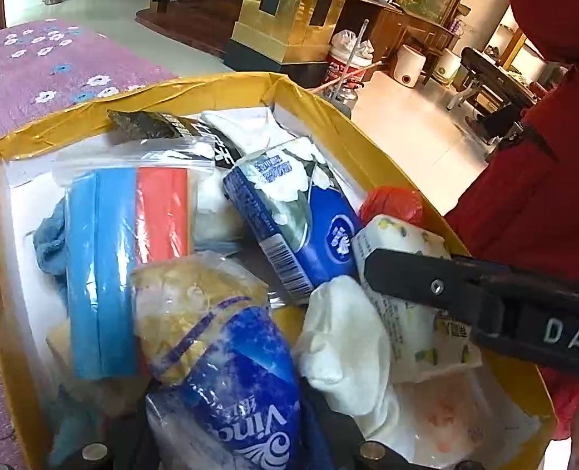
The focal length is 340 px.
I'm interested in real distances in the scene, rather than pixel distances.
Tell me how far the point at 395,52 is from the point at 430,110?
72.1 cm

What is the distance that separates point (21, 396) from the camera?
0.086 metres

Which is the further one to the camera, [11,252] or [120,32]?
[120,32]

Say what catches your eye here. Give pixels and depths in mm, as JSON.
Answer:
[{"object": "blue Vinda tissue pack", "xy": [239, 399], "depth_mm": 85}, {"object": "yellow box", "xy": [23, 143], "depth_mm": 164}]

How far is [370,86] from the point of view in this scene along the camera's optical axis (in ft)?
8.862

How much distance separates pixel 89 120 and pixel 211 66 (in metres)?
2.155

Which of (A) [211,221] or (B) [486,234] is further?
(B) [486,234]

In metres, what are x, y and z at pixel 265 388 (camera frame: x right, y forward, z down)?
(-0.006, 0.089, 0.043)

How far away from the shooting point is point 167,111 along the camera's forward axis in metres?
0.225

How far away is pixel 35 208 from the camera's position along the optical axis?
0.171 meters

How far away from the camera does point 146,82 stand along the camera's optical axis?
0.291 metres

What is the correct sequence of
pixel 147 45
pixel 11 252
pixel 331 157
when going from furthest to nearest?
pixel 147 45 → pixel 331 157 → pixel 11 252

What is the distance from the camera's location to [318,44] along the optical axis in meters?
1.994

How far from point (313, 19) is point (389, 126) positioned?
2.916 feet

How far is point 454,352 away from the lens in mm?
126

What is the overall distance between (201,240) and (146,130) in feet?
0.254

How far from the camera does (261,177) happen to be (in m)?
0.152

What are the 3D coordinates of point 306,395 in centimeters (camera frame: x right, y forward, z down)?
(0.6, 9.8, 4.9)
